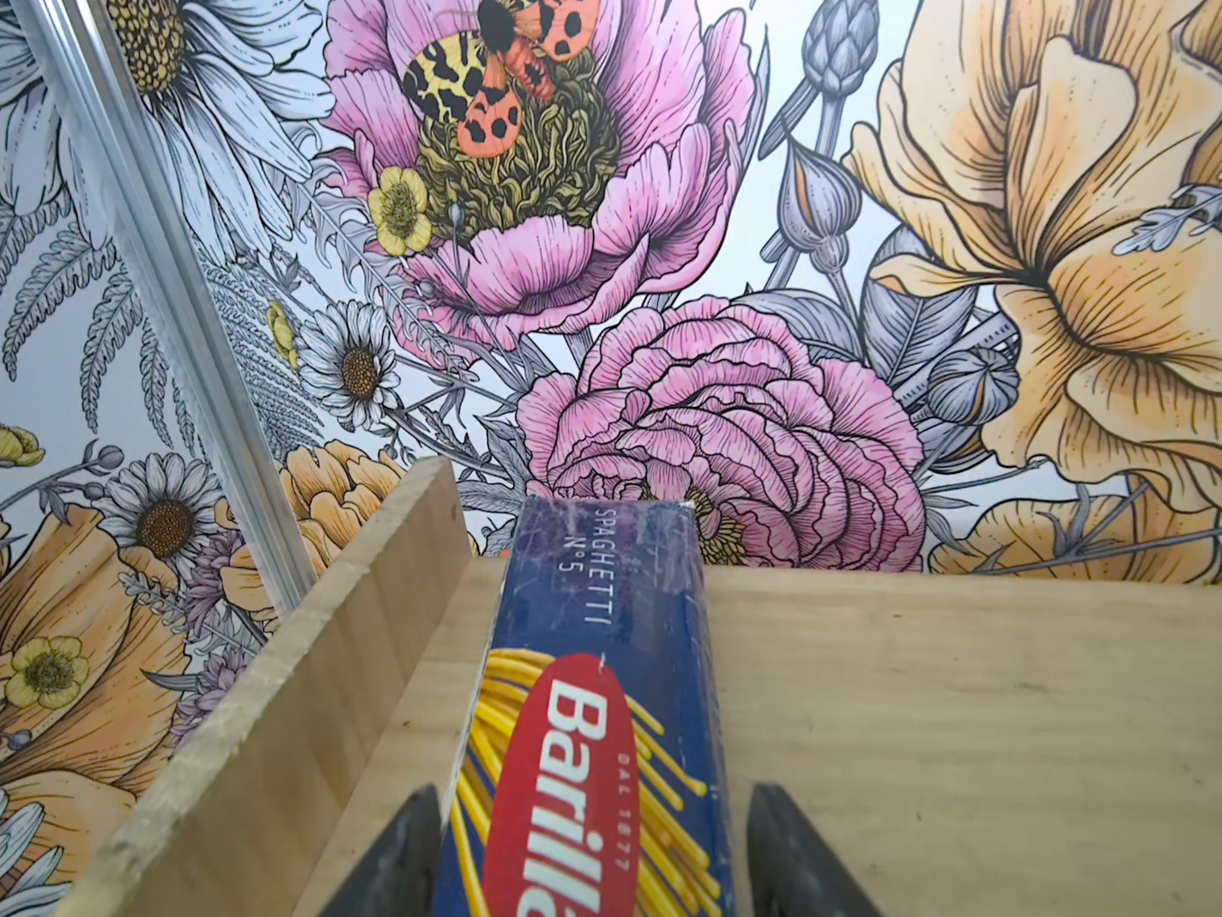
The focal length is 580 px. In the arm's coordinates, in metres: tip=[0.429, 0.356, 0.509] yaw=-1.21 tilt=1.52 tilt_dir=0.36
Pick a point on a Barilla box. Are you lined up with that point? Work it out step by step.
Barilla box: pixel (585, 863)
Spot straight below the gripper: (599, 914)
Error right in the picture ≈ -0.003 m
Error up in the picture ≈ 0.010 m
Picture right, in the arm's axes = (cos(yaw), sin(yaw)) = (cos(-1.21), sin(-1.21)) = (0.353, -0.936)
Picture up, in the arm's axes = (-sin(yaw), cos(yaw)) = (0.936, 0.353)
Move = error right * picture right + error up * picture up = -0.003 * (0.353, -0.936) + 0.010 * (0.936, 0.353) = (0.008, 0.006) m
Goal = tip + move = (0.429, 0.356) + (0.008, 0.006) = (0.437, 0.362) m
Distance to move = sqrt(0.008^2 + 0.006^2) = 0.010 m
Lined up (within 0.02 m)? 0.010 < 0.02, so yes
